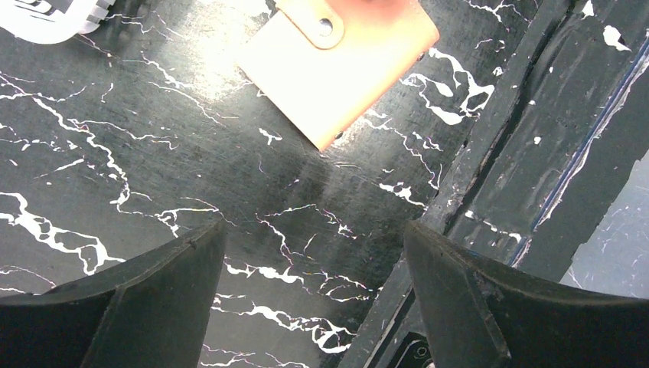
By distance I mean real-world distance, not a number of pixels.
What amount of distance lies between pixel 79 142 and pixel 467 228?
11.29 inches

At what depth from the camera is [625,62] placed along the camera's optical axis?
25.2cm

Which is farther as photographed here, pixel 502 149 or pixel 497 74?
pixel 502 149

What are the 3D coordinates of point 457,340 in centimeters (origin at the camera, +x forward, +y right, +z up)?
(9.3, 3.9, -4.3)

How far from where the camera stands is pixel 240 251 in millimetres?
241

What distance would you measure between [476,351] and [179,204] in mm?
199

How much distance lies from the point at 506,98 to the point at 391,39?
0.362 ft

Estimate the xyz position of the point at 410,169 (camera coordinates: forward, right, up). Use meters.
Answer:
(0.245, 0.068, 0.013)

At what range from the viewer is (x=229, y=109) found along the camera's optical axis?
215 mm

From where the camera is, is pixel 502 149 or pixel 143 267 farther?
pixel 502 149

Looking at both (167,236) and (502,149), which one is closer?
(167,236)

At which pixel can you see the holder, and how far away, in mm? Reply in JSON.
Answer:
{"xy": [340, 65], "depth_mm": 203}

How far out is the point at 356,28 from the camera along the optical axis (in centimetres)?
19.8

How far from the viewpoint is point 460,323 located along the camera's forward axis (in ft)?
0.300

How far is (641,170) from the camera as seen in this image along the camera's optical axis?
277 mm

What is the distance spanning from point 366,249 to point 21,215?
0.236m

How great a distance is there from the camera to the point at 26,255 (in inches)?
8.59

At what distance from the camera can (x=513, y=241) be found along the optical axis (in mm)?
276
